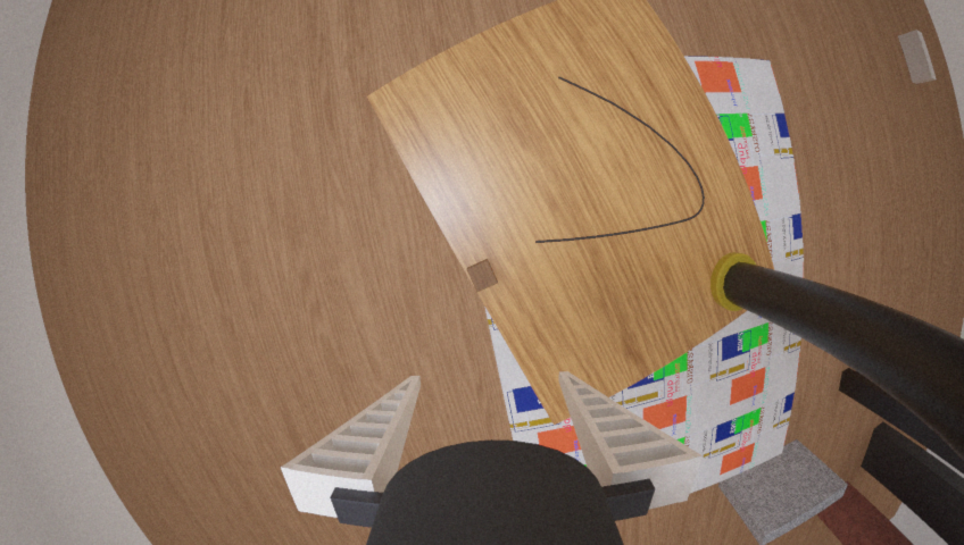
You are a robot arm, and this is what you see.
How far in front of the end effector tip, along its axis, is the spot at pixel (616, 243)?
12.3 in.
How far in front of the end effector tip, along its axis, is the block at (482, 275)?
11.8 in.
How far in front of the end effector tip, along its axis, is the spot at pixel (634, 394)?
12.1 in.
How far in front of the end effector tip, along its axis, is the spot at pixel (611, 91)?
12.4 in.
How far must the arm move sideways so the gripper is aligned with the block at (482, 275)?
0.2 in to the left.
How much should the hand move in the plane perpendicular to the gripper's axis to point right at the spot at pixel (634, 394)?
9.2 in to the right, 7.8 in down.
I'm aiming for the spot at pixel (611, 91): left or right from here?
Right.
